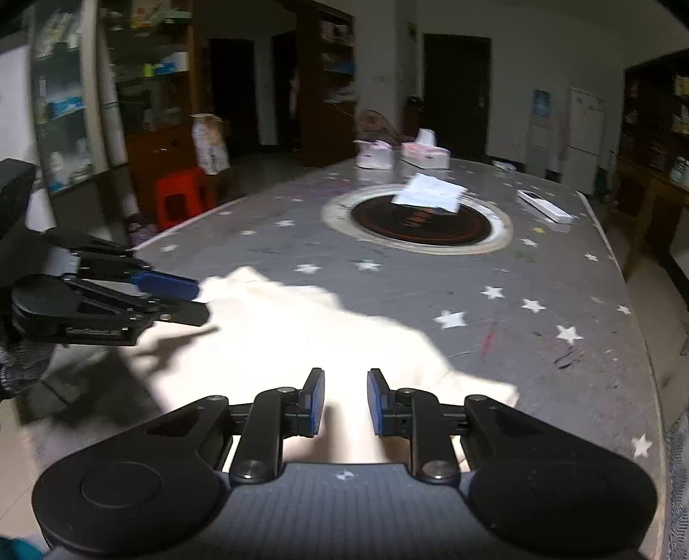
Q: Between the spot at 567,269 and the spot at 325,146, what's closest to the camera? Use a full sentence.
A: From the camera's viewpoint, the closer of the spot at 567,269 and the spot at 325,146 is the spot at 567,269.
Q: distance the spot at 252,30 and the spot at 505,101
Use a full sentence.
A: As the crow flies, the spot at 252,30 to the spot at 505,101 is 3.9 m.
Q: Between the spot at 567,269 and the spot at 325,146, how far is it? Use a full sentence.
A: The distance from the spot at 325,146 to the spot at 567,269 is 3.8 m.
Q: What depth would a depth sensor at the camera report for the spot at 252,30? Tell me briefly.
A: The depth of the spot at 252,30 is 3.5 m.
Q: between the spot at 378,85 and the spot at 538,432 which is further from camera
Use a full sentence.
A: Of the pair the spot at 378,85 and the spot at 538,432, the one farther out is the spot at 378,85.
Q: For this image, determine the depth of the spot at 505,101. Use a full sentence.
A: From the lens, the spot at 505,101 is about 3.5 m away.
